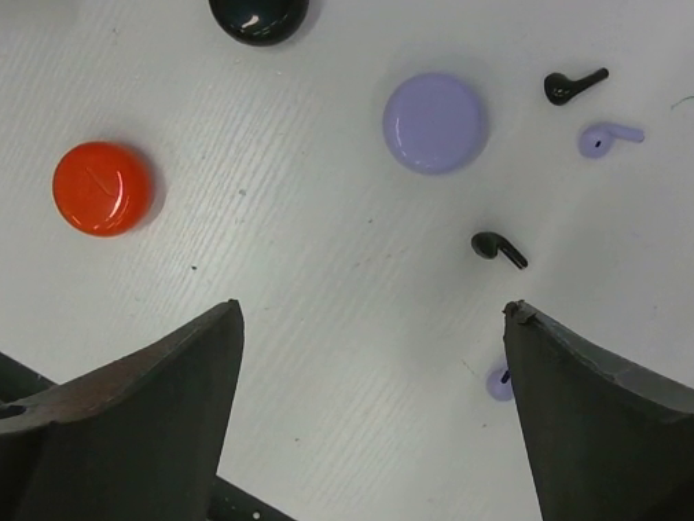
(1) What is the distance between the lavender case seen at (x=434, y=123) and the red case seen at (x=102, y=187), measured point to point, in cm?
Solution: 16.9 cm
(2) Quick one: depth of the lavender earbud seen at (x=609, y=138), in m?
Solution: 0.258 m
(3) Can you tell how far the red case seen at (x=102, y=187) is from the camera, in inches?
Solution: 10.9 in
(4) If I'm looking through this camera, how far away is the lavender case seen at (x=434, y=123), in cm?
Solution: 25.5 cm
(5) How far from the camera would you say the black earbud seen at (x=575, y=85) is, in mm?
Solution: 253 mm
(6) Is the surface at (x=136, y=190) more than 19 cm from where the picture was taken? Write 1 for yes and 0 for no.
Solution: 1
